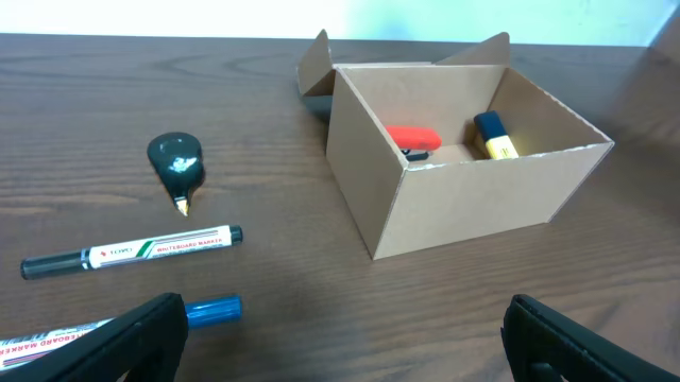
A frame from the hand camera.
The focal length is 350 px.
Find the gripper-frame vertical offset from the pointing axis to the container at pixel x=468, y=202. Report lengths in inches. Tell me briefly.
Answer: Shift 1.9 inches down.
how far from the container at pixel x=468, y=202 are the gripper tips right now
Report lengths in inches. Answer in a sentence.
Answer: The straight-line distance between the gripper tips and the container at pixel x=468, y=202 is 7.5 inches.
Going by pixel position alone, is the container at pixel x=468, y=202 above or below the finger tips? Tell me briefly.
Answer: In the frame, the container at pixel x=468, y=202 is above the finger tips.
